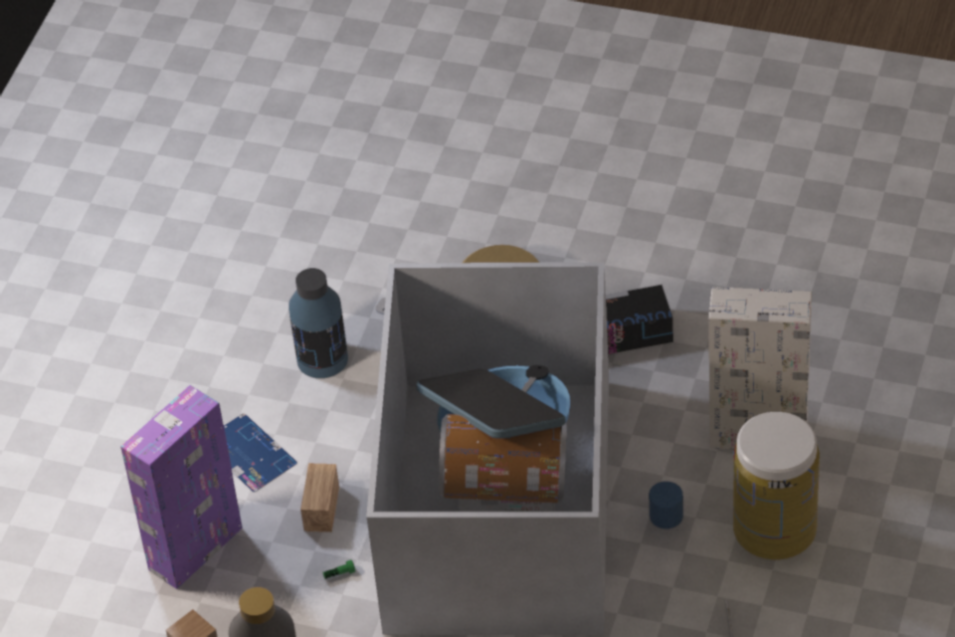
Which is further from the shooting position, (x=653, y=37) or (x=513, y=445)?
(x=653, y=37)

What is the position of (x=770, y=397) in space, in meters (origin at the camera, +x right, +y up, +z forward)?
(0.270, -0.073, 2.810)

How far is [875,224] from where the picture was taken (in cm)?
305.8

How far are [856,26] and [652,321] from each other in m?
1.704

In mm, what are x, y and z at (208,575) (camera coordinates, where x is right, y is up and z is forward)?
(-248, -237, 2807)

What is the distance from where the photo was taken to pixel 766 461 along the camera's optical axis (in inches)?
106.05

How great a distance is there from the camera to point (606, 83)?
321.9cm

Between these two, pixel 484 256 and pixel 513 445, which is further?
pixel 484 256

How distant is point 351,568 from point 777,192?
631 mm

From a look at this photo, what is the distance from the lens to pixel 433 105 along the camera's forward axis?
3.212 m

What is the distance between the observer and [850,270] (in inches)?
118.83

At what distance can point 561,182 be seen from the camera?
10.248 feet

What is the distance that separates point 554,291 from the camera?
9.304 feet

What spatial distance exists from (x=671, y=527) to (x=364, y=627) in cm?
30.0

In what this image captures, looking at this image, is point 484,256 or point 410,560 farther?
point 484,256

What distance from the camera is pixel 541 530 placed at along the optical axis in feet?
8.623

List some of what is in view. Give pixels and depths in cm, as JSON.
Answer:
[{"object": "bottle", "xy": [317, 325], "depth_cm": 290.6}, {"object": "block", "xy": [319, 498], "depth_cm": 282.0}]

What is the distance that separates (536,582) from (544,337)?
0.967ft
